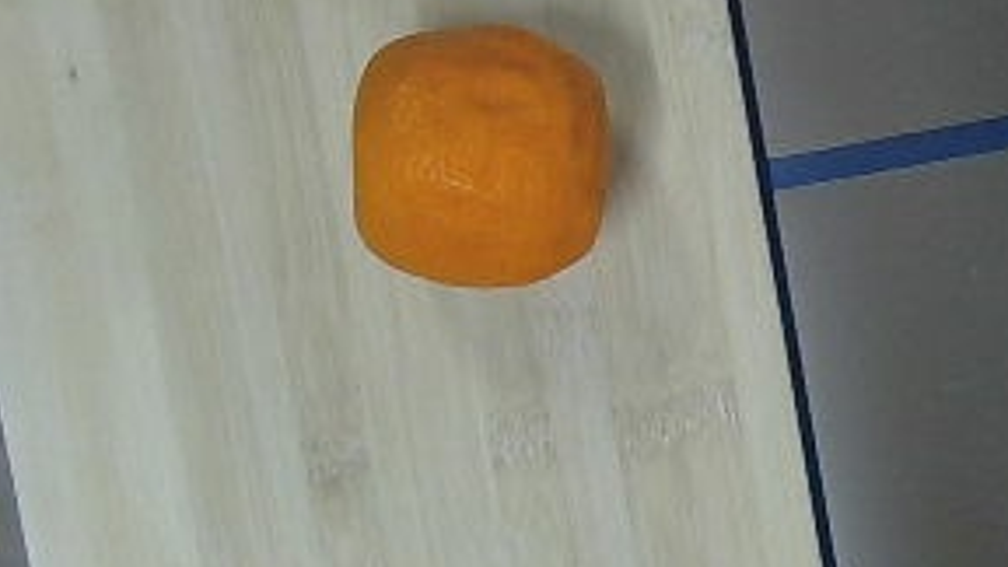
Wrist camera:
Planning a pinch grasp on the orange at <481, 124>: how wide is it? About 6.6 centimetres.
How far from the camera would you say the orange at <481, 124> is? About 41.7 centimetres.
